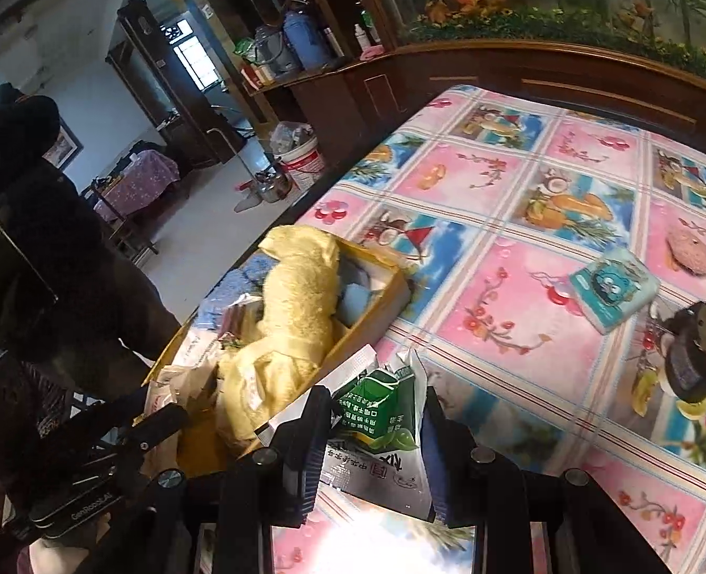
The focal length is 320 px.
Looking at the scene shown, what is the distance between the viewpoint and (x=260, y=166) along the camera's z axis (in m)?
2.65

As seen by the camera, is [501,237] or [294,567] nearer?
[294,567]

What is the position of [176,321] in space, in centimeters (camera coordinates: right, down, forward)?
(-50.7, 9.1, 82.8)

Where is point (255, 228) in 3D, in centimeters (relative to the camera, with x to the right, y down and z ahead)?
(-64.5, -39.6, 206.6)

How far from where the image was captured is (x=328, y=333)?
0.24 metres

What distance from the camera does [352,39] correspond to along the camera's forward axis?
1.20 metres

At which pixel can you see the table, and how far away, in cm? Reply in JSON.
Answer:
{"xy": [597, 422], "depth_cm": 16.0}

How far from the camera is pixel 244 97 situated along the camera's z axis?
1.92 meters

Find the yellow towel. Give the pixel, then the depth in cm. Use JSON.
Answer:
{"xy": [299, 285], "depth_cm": 23.4}

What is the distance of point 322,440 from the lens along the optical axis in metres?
0.10

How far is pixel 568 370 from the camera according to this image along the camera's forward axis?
0.631 feet

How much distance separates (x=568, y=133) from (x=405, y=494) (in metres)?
0.49

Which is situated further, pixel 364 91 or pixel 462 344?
pixel 364 91

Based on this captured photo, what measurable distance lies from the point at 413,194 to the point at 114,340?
74.0cm

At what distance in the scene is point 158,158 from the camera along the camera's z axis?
282.6cm

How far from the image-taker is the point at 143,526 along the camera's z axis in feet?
0.15

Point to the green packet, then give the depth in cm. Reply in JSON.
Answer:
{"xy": [376, 417], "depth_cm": 10.4}

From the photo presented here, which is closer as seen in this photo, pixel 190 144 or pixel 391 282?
pixel 391 282

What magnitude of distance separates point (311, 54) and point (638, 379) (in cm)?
176.7

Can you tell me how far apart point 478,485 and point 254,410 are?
0.625 ft
